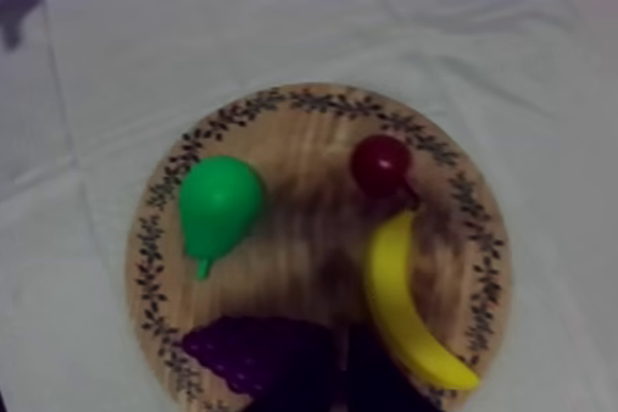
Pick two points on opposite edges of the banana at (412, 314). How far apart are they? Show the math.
Real span ≈ 12.7 cm
Opposite edges: (377, 229), (443, 389)
Apparent span = √((443 − 377)² + (389 − 229)²) = 173 px
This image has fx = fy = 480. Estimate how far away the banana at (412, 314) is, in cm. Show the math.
Depth = focal length × real span ÷ apparent span = 480 × 12.7 ÷ 173 = 35.2 cm
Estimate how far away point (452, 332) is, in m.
0.35
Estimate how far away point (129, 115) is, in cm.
37.2
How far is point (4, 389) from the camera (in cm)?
31.5
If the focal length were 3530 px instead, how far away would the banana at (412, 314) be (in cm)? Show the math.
Depth = focal length × real span ÷ apparent span = 3530 × 12.7 ÷ 173 = 259.1 cm
